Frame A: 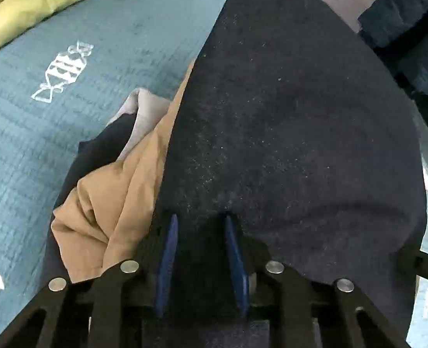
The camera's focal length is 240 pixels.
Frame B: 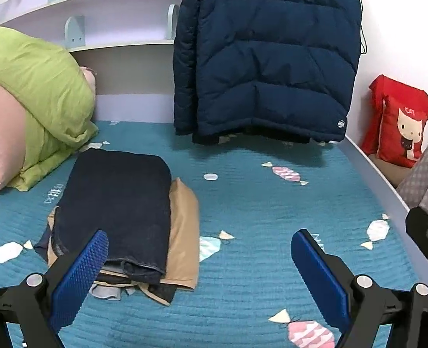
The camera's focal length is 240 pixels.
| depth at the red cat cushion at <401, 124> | 871 mm |
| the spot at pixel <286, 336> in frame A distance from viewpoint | 49 mm |
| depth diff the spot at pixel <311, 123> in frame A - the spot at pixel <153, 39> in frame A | -125 mm |
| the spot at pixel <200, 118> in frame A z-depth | 122 mm |
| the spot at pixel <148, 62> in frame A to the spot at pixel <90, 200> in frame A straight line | 195 mm |
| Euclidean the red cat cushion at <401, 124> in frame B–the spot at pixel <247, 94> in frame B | 824 mm |
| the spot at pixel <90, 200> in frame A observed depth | 119 mm |
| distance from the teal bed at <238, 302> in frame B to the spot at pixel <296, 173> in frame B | 515 mm |
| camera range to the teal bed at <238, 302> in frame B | 413 mm |
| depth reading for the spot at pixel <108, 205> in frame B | 443 mm |
